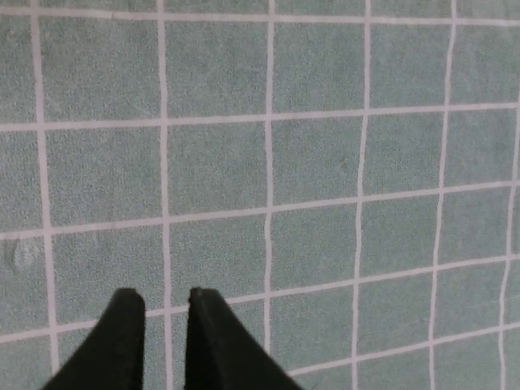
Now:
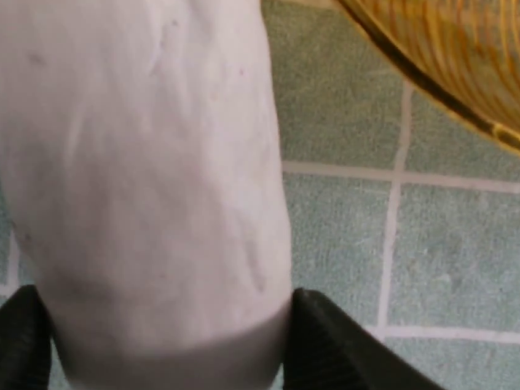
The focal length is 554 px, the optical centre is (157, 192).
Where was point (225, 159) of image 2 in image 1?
out of view
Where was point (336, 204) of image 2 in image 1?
out of view
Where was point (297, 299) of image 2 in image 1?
on the gripper
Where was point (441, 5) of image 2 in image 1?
out of view
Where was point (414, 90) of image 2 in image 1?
out of view
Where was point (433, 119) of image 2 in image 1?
out of view
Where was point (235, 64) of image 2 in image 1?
out of view
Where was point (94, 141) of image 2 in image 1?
out of view
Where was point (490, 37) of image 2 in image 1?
out of view
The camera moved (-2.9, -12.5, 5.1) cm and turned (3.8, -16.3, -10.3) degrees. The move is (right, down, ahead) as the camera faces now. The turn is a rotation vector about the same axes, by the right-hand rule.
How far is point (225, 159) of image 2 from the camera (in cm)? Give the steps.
Match in image 1: out of view, so can't triangulate
Depth by eye ≈ 8.8 cm
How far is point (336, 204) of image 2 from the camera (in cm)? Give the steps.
Match in image 1: out of view, so can't triangulate
Depth by eye ≈ 13.9 cm
